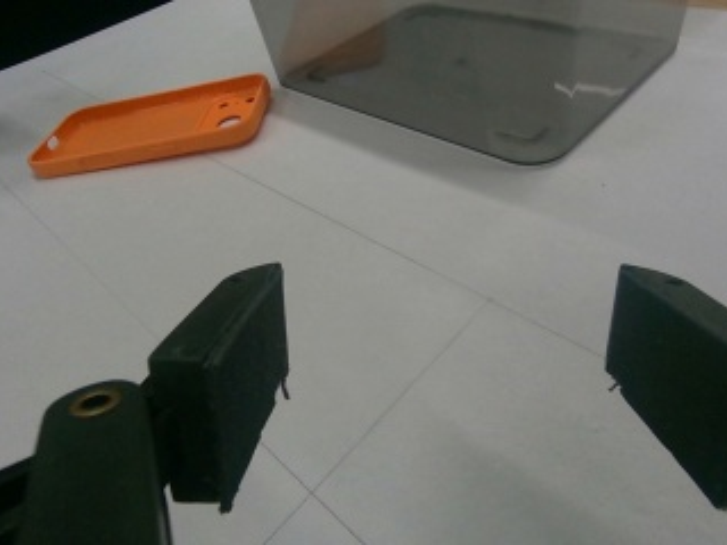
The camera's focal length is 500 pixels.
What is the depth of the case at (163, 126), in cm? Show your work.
Actual size ≈ 15.7 cm
Opposite edges: (33, 152), (269, 105)
Size in pixels = √((269 - 33)² + (152 - 105)²) = 241 px
Depth = focal length · actual size / size in pixels = 500 · 15.7 / 241 = 32.6 cm
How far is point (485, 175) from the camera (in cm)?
24.5
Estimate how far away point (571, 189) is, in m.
0.23
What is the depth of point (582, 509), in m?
0.14
